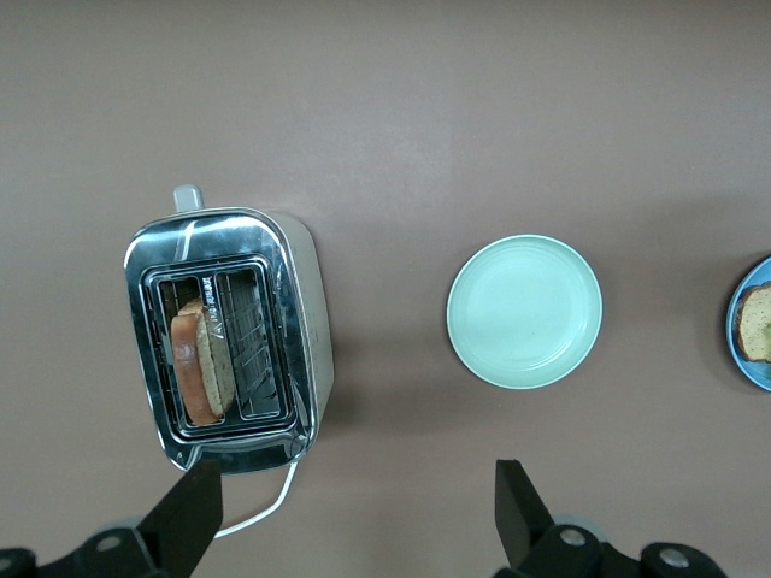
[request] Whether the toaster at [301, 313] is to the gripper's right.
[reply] no
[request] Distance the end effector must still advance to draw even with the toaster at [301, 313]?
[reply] 26.3 cm
